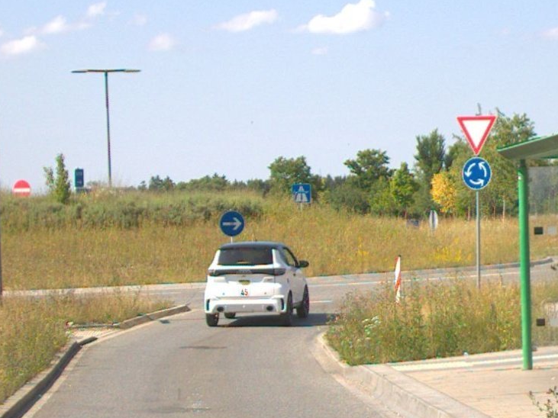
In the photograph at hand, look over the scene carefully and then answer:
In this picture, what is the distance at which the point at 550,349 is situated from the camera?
93.2 ft

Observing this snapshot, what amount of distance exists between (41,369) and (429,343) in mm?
6212

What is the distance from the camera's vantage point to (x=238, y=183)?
67988mm

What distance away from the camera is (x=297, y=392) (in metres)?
29.4

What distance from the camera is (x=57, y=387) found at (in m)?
29.5

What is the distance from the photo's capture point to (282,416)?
24984 millimetres

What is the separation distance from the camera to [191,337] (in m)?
42.7

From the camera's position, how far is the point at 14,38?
4753 cm

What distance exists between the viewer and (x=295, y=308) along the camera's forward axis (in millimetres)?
45866

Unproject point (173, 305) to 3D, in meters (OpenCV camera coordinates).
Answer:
(-1.96, 1.79, 48.90)

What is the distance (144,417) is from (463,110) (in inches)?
932

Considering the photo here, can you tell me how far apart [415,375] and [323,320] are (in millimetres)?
17359

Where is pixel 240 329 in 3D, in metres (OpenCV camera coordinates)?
(-0.65, 2.04, 44.81)

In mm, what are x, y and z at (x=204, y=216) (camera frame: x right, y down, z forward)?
(-1859, 188, 65934)

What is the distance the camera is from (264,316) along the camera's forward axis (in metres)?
47.6

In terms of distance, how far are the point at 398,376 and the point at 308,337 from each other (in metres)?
12.0
